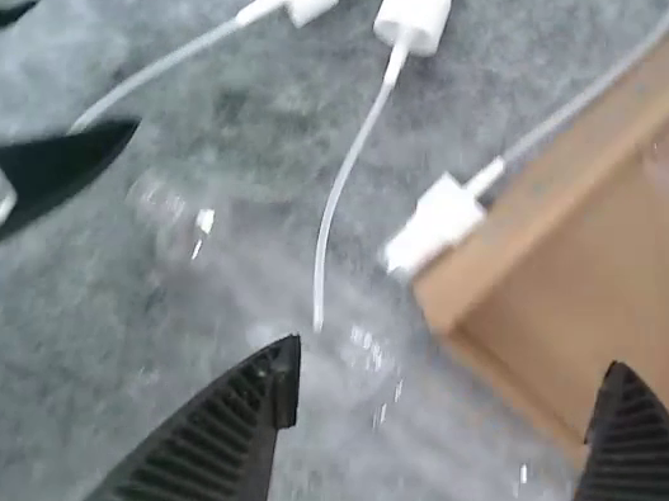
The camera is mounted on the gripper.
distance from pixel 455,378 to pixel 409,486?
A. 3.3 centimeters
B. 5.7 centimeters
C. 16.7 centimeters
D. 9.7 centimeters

B

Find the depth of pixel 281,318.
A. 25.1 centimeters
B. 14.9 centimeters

A

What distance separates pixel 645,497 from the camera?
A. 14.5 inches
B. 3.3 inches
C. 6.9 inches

B

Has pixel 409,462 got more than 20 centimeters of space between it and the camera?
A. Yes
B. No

A

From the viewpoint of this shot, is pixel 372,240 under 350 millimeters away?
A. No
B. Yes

B

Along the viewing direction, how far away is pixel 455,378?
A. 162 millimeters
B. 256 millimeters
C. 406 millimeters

B

